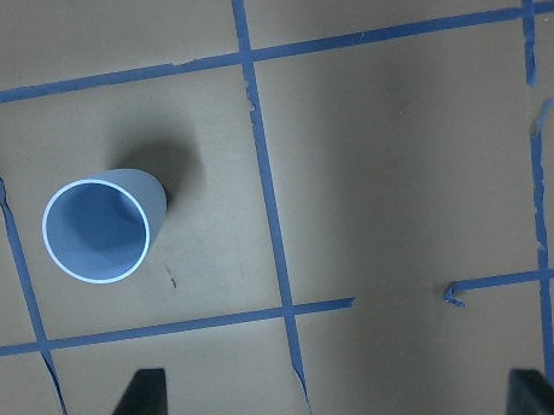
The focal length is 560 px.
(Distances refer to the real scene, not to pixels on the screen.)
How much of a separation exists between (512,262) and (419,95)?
0.582ft

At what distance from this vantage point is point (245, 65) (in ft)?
1.56

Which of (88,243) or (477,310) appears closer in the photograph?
(88,243)

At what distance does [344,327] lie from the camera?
534 millimetres

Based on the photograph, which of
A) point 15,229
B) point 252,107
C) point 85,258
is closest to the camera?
point 85,258

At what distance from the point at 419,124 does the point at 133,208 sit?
266mm

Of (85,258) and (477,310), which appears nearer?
(85,258)

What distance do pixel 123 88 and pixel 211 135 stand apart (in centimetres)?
8.6

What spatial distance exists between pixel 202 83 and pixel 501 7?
0.26 meters

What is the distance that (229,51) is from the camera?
47.2 centimetres

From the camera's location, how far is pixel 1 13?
47.0cm

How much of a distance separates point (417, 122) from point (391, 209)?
81mm

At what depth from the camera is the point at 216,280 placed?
0.53m

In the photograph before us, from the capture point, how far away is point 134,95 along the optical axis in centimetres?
48.5

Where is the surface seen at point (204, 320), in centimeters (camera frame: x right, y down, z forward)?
(-6.8, 10.7, 53.7)

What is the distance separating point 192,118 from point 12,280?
231 mm

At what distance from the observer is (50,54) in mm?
478

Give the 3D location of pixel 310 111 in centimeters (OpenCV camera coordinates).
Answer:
(2.9, -8.4, 48.3)

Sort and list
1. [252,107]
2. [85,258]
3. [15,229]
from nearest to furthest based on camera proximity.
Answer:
1. [85,258]
2. [252,107]
3. [15,229]

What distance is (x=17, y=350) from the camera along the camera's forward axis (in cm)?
55.1

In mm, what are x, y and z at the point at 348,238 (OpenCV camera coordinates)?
(65, 28, 511)

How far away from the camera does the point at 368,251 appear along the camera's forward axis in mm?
514
